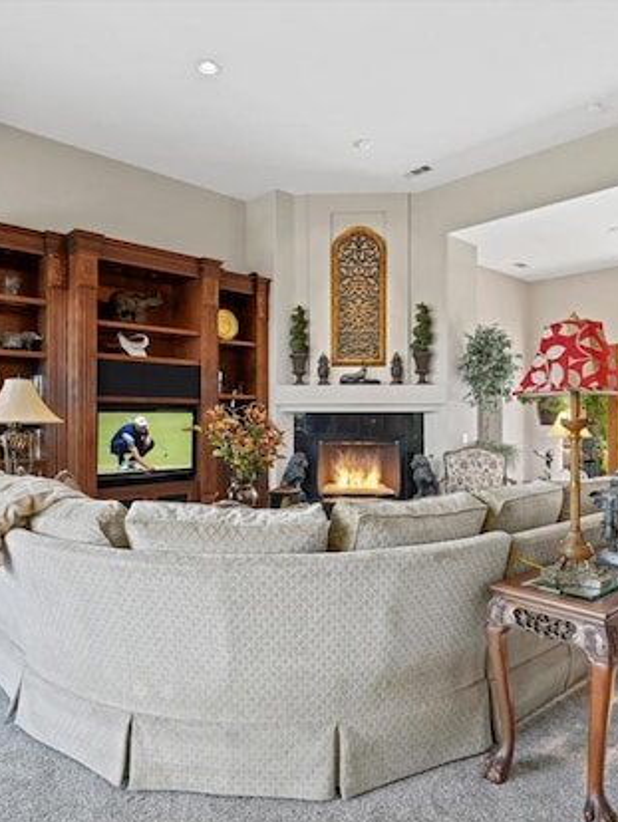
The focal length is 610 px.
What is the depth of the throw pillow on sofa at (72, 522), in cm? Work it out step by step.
Edge pixels: (28, 526), (128, 539)
Actual size ~ 35.0 cm
Apparent size = sqrt((128 - 28)**2 + (539 - 526)**2) = 101 px
Distance from the camera = focal length * actual size / apparent size = 610 * 35.0 / 101 = 211.4 cm
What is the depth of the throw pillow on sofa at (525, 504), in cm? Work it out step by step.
Edge pixels: (487, 514), (563, 500)
Actual size ~ 31.3 cm
Apparent size = sqrt((563 - 487)**2 + (514 - 500)**2) = 77 px
Distance from the camera = focal length * actual size / apparent size = 610 * 31.3 / 77 = 248.0 cm
